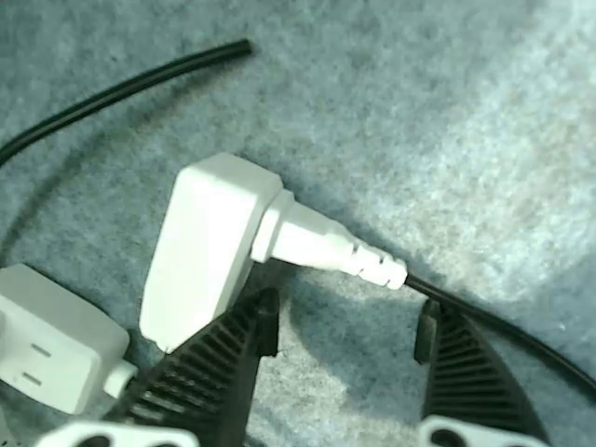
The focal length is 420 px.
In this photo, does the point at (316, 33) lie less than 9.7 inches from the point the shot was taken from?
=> yes
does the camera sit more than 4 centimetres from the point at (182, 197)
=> yes
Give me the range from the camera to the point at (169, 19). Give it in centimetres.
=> 11.5
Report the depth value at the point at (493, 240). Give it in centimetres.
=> 11.1
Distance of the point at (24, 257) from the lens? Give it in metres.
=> 0.145
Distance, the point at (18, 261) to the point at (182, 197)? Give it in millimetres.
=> 89
